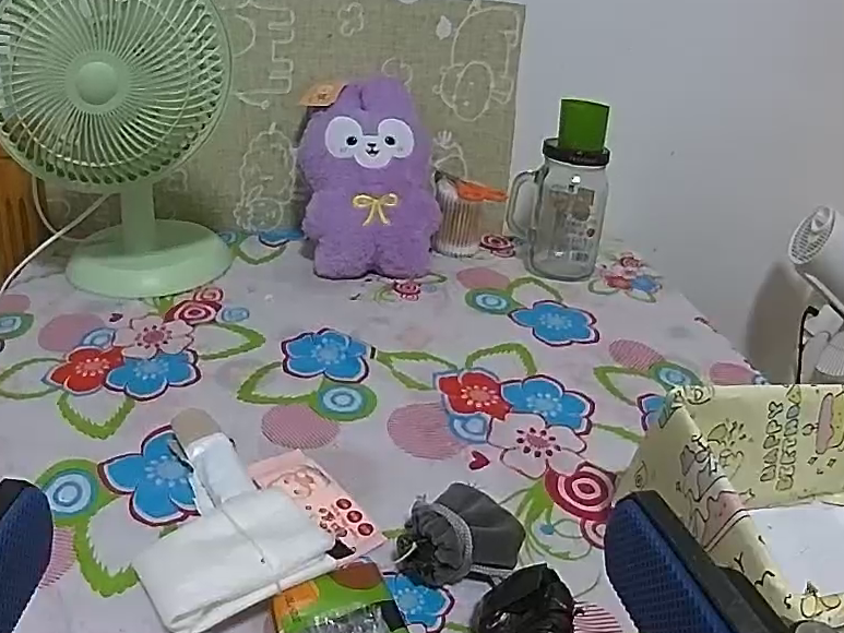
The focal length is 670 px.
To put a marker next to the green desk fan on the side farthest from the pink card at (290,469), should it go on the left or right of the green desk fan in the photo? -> Left
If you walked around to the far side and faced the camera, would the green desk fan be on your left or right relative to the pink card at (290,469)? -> Right
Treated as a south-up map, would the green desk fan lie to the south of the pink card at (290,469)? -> Yes
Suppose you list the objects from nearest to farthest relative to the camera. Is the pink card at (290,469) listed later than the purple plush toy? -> No
